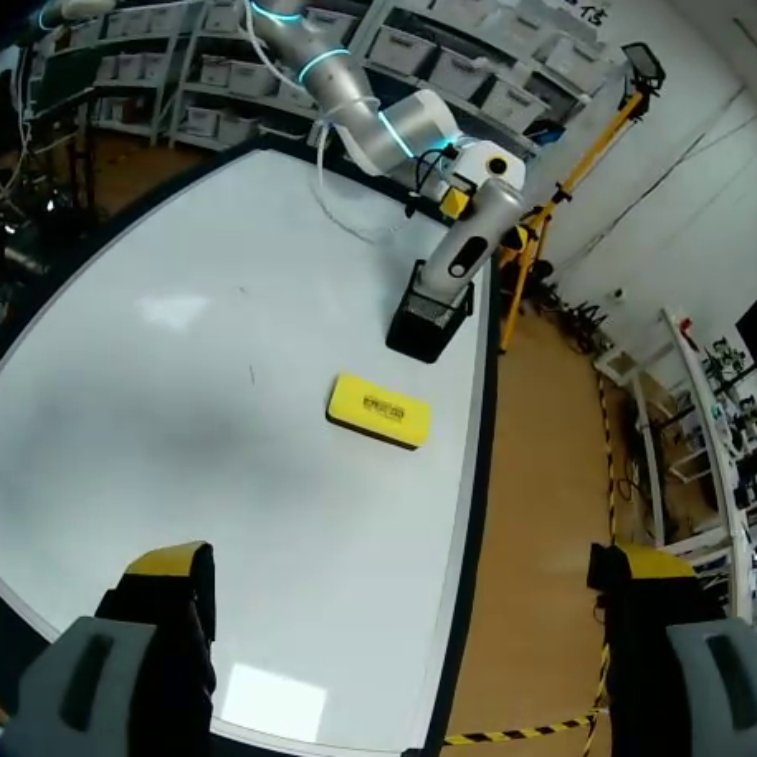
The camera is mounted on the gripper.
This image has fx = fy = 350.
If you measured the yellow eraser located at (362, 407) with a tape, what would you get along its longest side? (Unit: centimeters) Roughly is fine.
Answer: 11 centimeters
